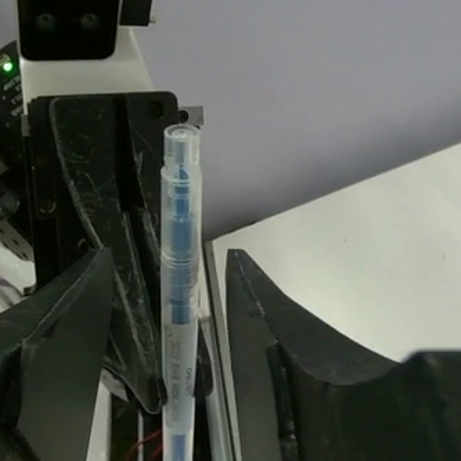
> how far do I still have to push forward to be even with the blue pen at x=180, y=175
It's 0.3in.
